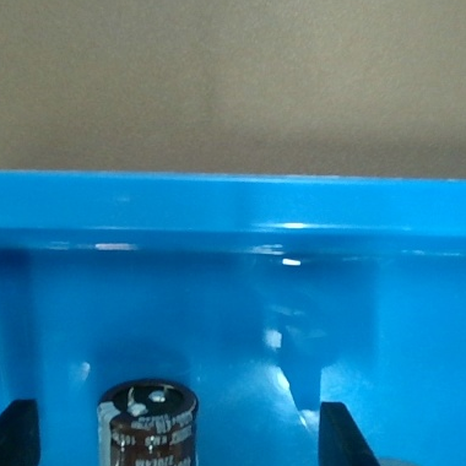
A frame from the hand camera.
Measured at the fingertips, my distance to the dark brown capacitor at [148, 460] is 32 millimetres.
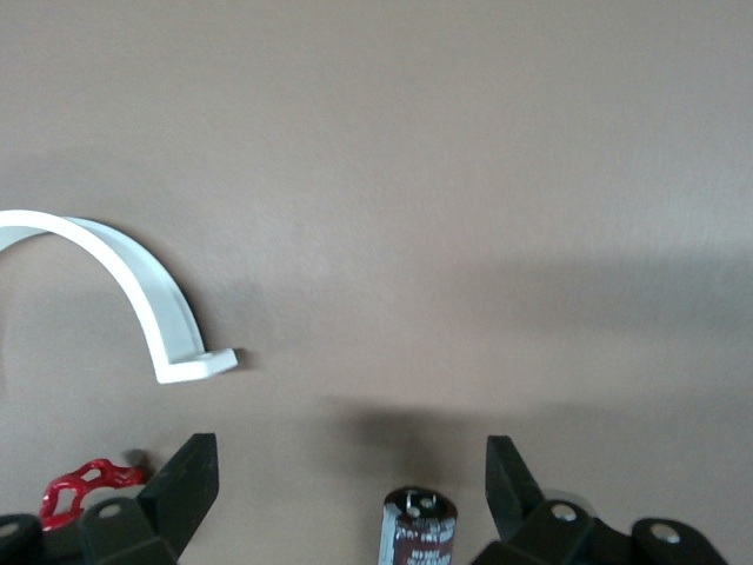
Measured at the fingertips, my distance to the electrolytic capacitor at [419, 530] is 40 millimetres.
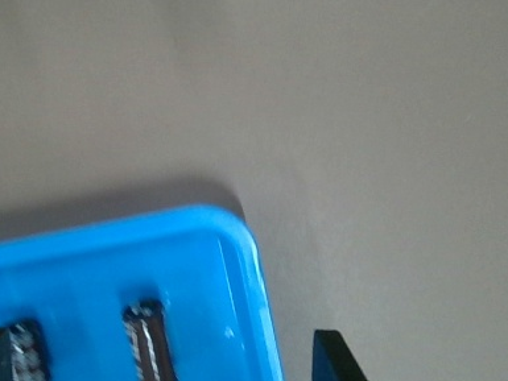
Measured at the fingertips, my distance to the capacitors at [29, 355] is 221 millimetres.
